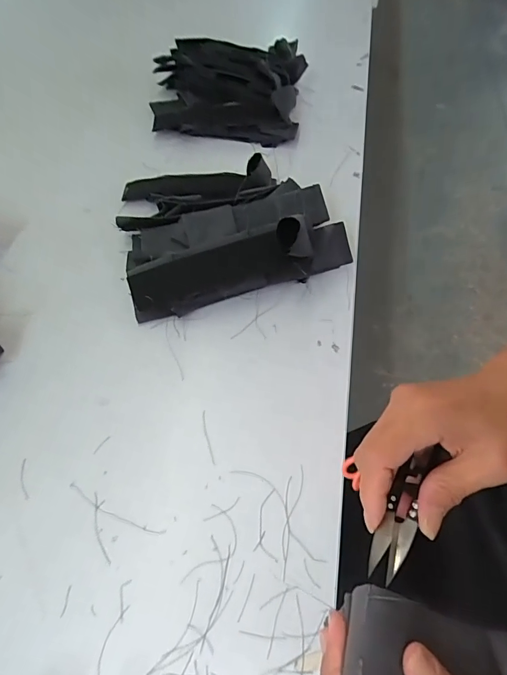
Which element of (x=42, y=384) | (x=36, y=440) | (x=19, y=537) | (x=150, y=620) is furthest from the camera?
(x=42, y=384)

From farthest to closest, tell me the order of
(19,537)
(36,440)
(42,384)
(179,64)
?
(179,64) → (42,384) → (36,440) → (19,537)

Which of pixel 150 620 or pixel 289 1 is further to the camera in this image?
pixel 289 1

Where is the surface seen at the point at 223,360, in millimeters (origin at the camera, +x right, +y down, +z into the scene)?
(-30, 23, 403)

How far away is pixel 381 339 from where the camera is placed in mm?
1381

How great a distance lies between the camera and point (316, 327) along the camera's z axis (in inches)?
16.53

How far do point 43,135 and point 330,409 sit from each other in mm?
646

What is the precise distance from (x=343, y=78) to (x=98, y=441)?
0.893 meters

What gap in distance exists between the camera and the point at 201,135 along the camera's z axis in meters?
0.609

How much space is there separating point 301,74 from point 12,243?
0.498m

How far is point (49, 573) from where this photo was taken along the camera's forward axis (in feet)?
1.008

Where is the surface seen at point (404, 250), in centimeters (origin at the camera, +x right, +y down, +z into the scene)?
(53.0, -30.7, 141.0)

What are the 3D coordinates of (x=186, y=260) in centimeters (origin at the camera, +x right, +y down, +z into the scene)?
(-6.8, -7.9, 40.9)

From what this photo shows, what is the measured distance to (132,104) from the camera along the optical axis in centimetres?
65.6

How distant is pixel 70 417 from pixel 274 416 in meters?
0.190

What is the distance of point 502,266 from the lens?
146.5cm

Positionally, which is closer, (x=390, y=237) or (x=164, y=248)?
(x=164, y=248)

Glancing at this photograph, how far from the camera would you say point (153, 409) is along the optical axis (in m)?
0.375

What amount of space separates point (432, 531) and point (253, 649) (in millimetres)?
167

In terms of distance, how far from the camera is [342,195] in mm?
548

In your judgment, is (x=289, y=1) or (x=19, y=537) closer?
(x=19, y=537)

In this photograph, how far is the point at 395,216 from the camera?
1426 mm

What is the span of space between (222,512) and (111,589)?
0.097 m
